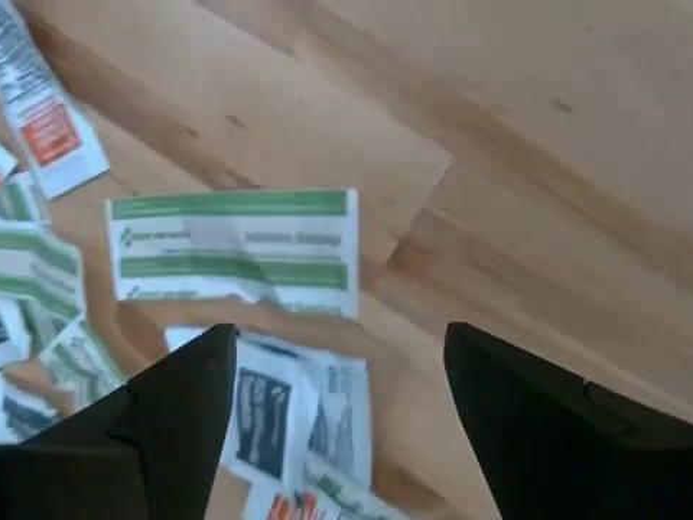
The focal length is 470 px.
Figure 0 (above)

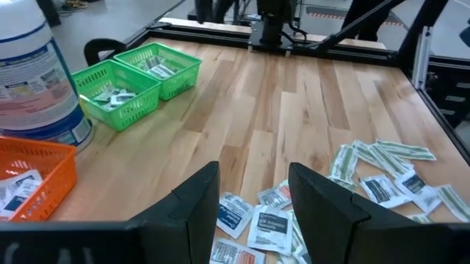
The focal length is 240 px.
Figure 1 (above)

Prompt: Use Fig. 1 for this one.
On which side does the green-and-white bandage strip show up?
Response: Right.

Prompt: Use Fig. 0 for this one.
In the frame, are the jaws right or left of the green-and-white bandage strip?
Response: Right.

